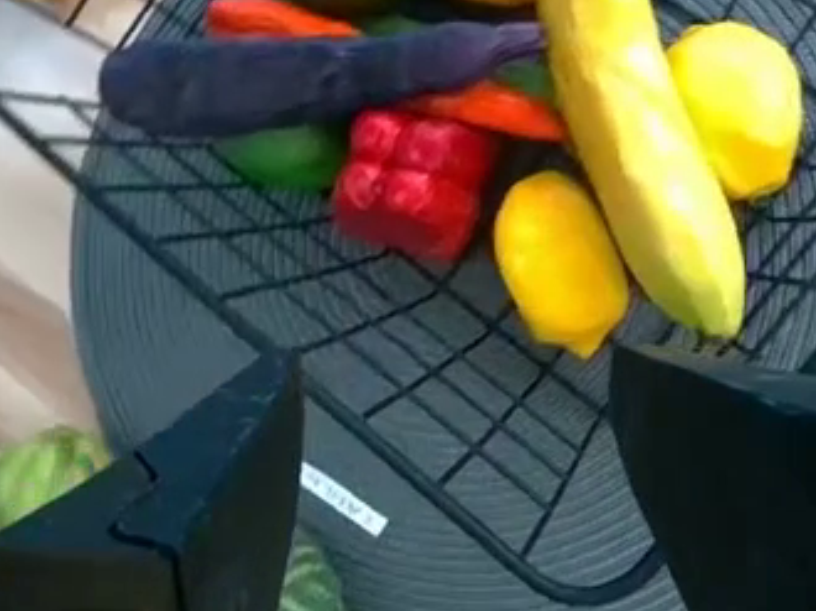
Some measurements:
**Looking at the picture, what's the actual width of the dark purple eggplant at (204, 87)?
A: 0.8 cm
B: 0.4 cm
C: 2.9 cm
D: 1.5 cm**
C

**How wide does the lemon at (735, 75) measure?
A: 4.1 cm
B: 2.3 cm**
A

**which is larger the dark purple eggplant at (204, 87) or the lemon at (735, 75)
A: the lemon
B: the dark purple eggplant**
B

